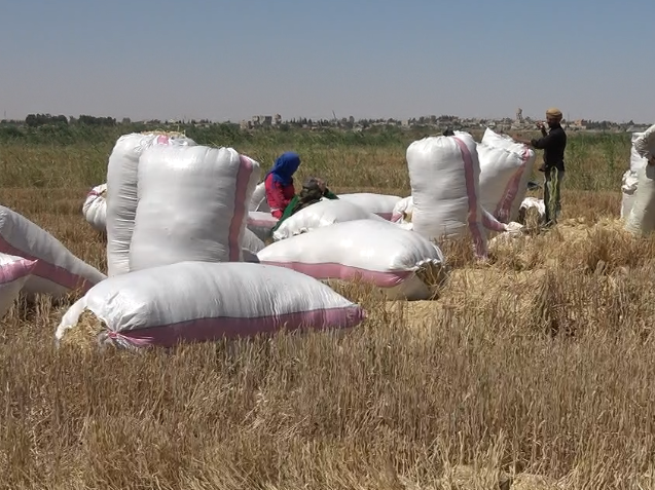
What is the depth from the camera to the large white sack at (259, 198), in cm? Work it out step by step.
Edge pixels: (261, 182), (267, 212)
Physical span parallel to the image plane ≈ 28.8 cm
Span in pixels = √((267 − 261)² + (212 − 182)²) = 31 px
Focal length ≈ 940 px
Depth = focal length × physical span ÷ span in pixels = 940 × 28.8 ÷ 31 = 873.3 cm
